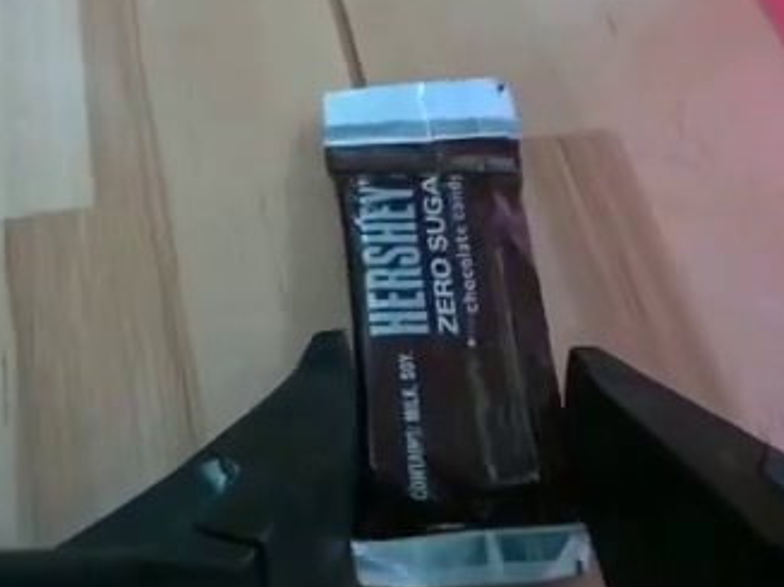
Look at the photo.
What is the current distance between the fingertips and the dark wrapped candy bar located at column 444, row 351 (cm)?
0.9 cm

